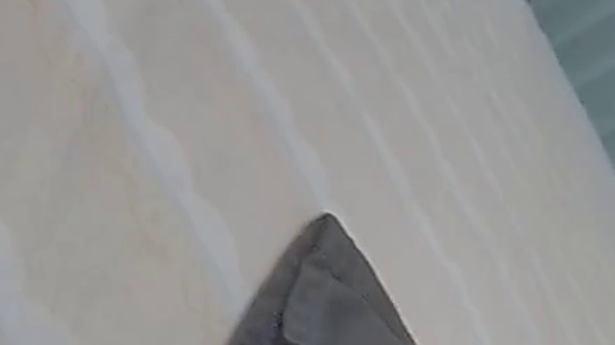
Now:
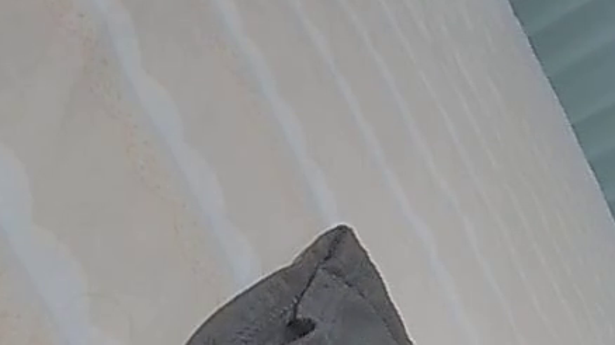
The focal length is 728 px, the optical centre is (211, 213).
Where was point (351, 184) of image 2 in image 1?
[375, 221]
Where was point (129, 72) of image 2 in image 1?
[133, 119]
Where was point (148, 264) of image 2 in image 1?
[152, 333]
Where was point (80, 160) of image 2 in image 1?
[77, 222]
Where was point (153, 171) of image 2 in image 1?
[159, 228]
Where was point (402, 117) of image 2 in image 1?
[428, 146]
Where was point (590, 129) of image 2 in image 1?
out of view
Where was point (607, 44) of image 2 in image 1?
out of view
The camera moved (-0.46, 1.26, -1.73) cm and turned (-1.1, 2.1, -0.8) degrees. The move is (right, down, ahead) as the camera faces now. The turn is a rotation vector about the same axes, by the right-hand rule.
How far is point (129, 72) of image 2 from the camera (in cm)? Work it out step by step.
In image 1: (133, 119)
Lens distortion: small
Corrected for the turn = (133, 119) rotated by (1.1, -2.1, 0.8) degrees = (107, 103)
Shift in y = 103 - 72 = 31 px
Pixels from centre = 103 - 213 = -110 px
Depth = (focal length * move down - pixels from centre * move ahead) / shift = (728 * 1.26 - (-110) * (-1.73)) / 31 = (917.28 - 190.3) / 31 = 726.98 / 31 = 23.5 cm
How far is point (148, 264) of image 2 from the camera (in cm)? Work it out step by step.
In image 1: (152, 333)
Lens distortion: small
Corrected for the turn = (152, 333) rotated by (1.1, -2.1, 0.8) degrees = (124, 318)
Shift in y = 318 - 264 = 54 px
Pixels from centre = 318 - 213 = 105 px
Depth = (focal length * move down - pixels from centre * move ahead) / shift = (728 * 1.26 - 105 * (-1.73)) / 54 = (917.28 - (-181.65)) / 54 = 1098.93 / 54 = 20.4 cm
